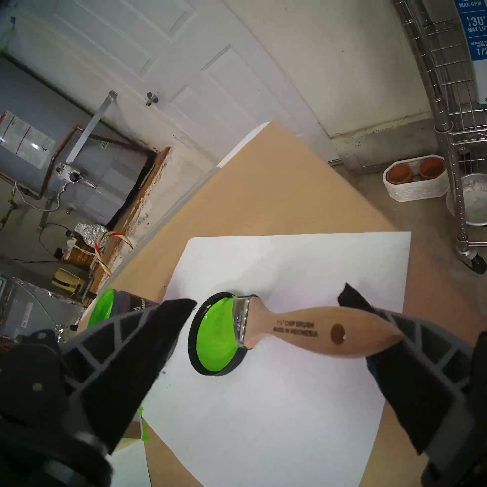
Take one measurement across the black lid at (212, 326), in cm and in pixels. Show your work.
Physical size ≈ 7.0 cm
Edges: (207, 299), (222, 375)
Apparent size = sqrt((222 - 207)^2 + (375 - 299)^2) = 77 px
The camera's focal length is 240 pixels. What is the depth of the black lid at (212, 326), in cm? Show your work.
Depth = focal length * physical size / apparent size = 240 * 7.0 / 77 = 21.8 cm
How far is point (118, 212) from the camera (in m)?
1.635
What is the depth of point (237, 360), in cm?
18.1
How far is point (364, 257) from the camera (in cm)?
16.0
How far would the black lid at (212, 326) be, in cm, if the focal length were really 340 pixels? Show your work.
Depth = focal length * physical size / apparent size = 340 * 7.0 / 77 = 30.9 cm
